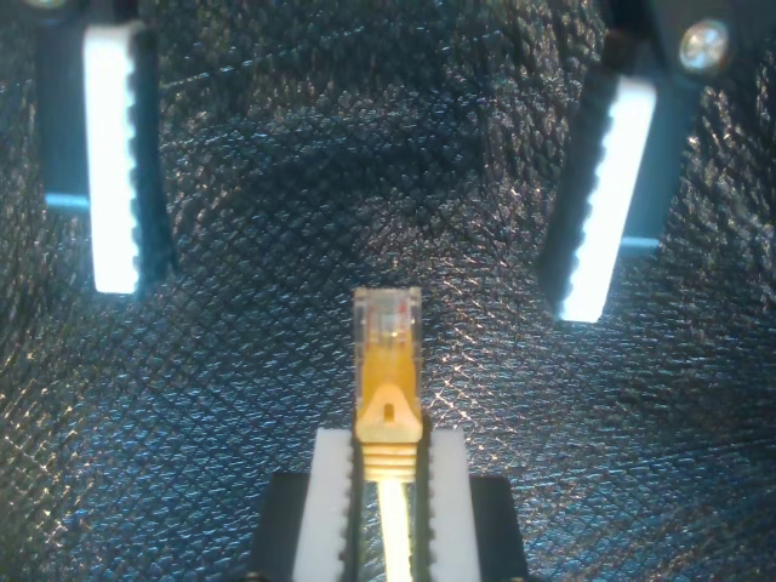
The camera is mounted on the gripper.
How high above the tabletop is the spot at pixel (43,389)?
Approx. 0.0 inches
